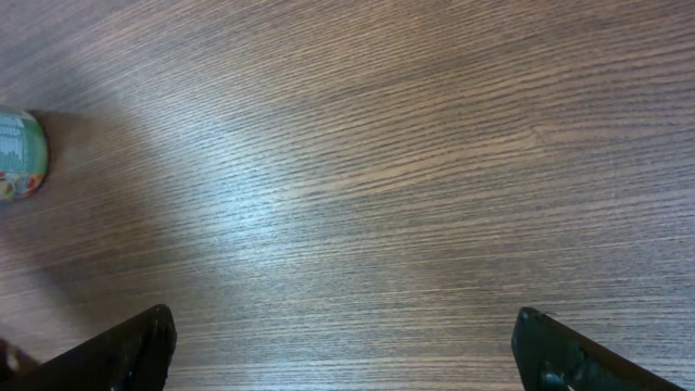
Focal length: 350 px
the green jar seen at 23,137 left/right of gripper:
Left.
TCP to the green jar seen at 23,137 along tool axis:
0.153 m.
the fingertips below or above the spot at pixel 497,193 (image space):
Below.
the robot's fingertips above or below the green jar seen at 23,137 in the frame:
Below.
